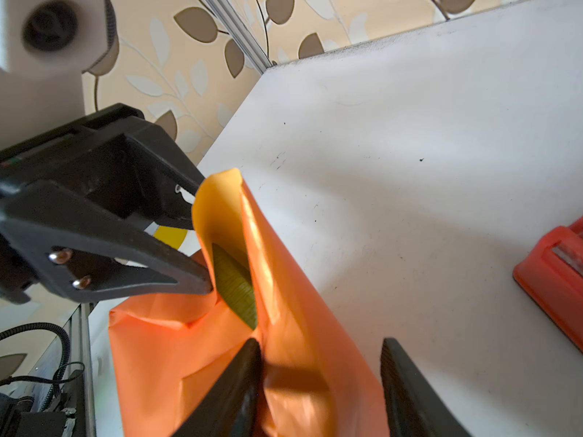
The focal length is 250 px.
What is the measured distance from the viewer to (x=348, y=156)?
1.037 ft

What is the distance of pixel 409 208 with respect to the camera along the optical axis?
0.742ft

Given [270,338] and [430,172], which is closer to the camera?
[270,338]

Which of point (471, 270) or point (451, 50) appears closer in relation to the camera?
point (471, 270)

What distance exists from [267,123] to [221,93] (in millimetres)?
276

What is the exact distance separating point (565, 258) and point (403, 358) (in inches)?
3.82

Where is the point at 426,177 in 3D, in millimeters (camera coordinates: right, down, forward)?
(137, -39, 230)

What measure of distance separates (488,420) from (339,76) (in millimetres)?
465

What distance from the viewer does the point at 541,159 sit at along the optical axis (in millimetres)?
172

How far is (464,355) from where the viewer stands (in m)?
0.152

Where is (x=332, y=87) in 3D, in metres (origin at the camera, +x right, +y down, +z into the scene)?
(0.077, -0.221, 0.427)

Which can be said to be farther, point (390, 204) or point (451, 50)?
point (451, 50)

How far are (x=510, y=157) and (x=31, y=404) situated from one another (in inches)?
30.84

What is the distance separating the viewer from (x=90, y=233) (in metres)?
0.124

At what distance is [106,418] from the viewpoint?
0.376 metres

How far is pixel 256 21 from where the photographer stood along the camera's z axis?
61.7 cm

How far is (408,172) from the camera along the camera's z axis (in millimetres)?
246

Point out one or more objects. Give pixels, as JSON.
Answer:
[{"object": "gift box", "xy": [236, 291]}]
